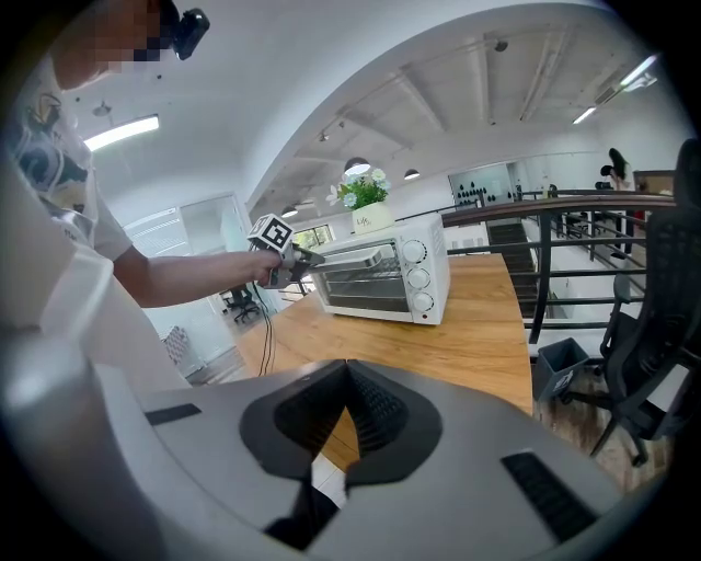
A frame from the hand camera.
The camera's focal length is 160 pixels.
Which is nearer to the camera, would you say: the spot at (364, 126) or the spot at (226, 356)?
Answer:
The spot at (226, 356).
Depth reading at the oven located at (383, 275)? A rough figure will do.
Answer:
Roughly 0.4 m from the viewpoint.
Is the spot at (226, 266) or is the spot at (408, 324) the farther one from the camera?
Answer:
The spot at (408, 324) is further.
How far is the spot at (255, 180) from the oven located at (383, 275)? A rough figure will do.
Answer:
approx 2.6 m
